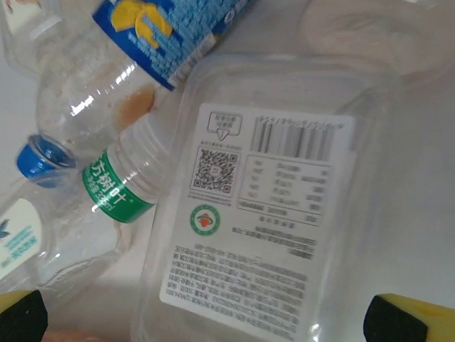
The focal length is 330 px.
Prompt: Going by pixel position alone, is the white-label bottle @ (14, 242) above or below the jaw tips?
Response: above

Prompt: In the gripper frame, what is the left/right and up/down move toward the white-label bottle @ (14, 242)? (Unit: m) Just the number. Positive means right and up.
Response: (-0.097, -0.025)

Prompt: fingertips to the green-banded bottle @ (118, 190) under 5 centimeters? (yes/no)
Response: no

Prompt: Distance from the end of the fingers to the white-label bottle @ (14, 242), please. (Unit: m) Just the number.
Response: 0.121

